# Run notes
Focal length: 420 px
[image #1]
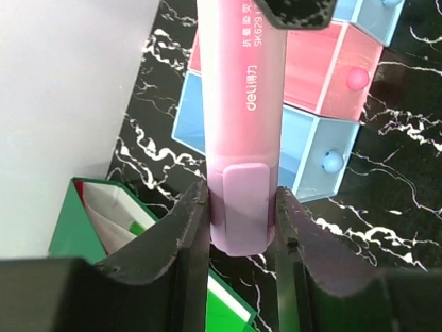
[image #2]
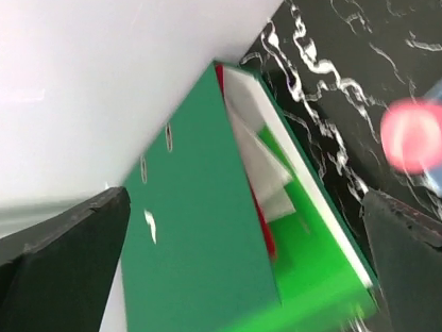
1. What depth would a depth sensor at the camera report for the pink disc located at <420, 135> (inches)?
9.7 inches
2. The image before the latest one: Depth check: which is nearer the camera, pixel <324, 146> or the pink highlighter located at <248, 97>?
The pink highlighter located at <248, 97>
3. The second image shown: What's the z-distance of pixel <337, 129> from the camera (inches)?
17.5 inches
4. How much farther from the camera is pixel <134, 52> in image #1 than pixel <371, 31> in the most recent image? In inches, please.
7.3 inches
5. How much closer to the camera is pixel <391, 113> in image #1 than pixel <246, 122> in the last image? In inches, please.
7.3 inches
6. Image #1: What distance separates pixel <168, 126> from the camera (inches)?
22.0 inches
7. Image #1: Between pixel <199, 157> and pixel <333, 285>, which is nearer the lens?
Pixel <333, 285>
